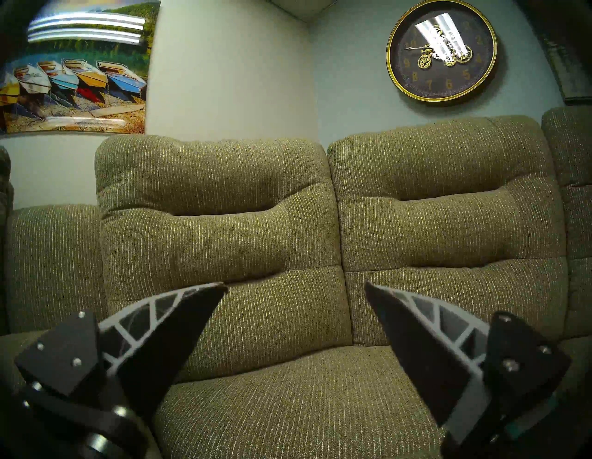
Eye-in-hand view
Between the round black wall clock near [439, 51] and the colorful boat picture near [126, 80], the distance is 147.9 centimetres.
